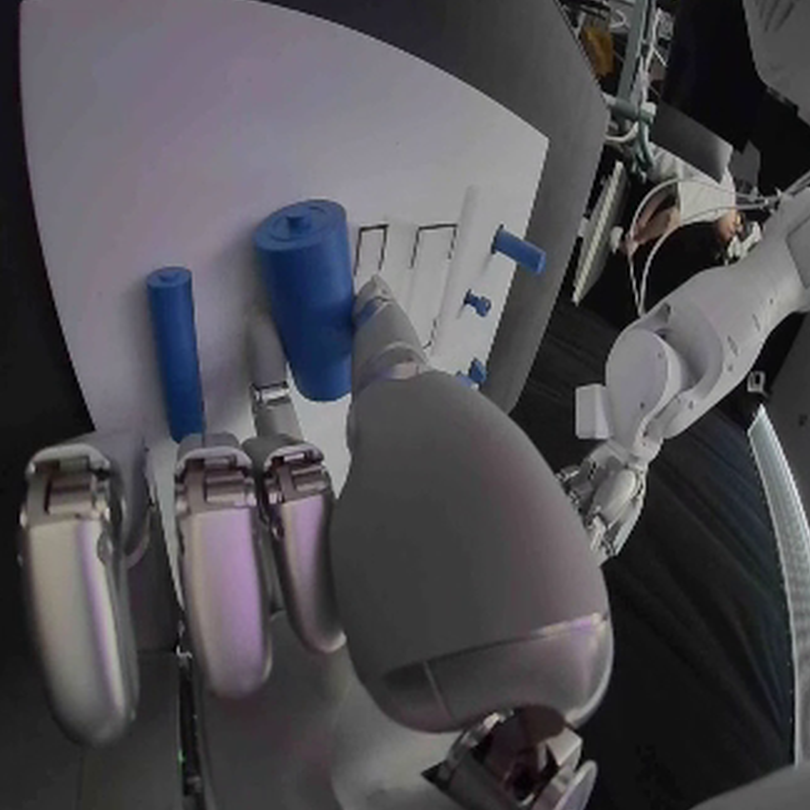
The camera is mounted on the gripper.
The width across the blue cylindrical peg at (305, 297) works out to 1.2 inches.
